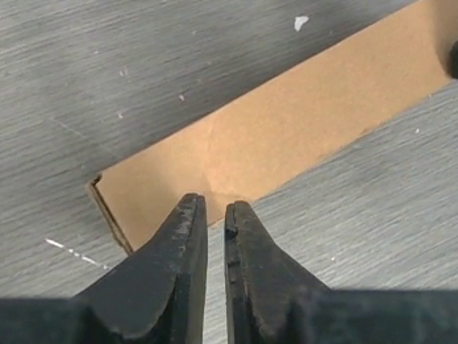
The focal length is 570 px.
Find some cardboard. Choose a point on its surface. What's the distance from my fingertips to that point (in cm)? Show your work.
Where the fingertips would meet: pixel (212, 210), depth: about 14.9 cm
Cardboard: pixel (266, 137), depth: about 18.0 cm
Ahead = object depth - fingertip depth = 18.0 - 14.9 = 3.1 cm
Right of the fingertips: about 1.7 cm
Down from the fingertips: about -1.9 cm
Distance = sqrt(ahead^2 + right^2 + down^2) = sqrt(3.1^2 + 1.7^2 + (-1.9)^2) = 4.0 cm
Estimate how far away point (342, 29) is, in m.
0.34
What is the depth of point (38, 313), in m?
0.03
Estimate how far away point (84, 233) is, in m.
0.29
